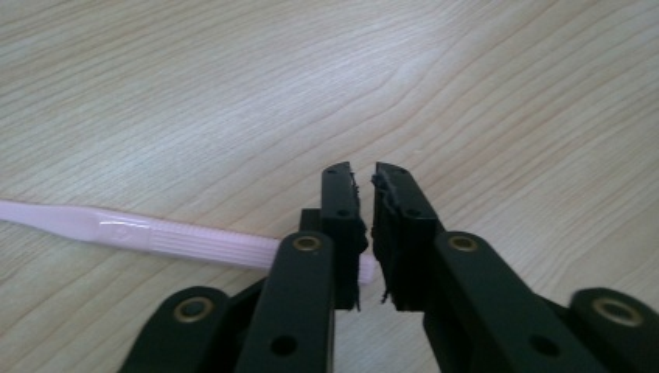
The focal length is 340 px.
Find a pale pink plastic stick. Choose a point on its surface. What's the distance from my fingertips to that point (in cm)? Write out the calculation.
Where the fingertips would meet: pixel (359, 192), depth ≈ 11.2 cm
Pale pink plastic stick: pixel (156, 233), depth ≈ 12.5 cm
Forward = object depth − fingertip depth = 12.5 − 11.2 = 1.3 cm
Right of the fingertips ≈ -7.4 cm
Down from the fingertips ≈ 1.6 cm
Straight-line distance = √(forward² + right² + down²) = √(1.3² + (-7.4)² + 1.6²) = 7.7 cm
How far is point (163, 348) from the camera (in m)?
0.051
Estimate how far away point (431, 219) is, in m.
0.076
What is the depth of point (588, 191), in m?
0.162
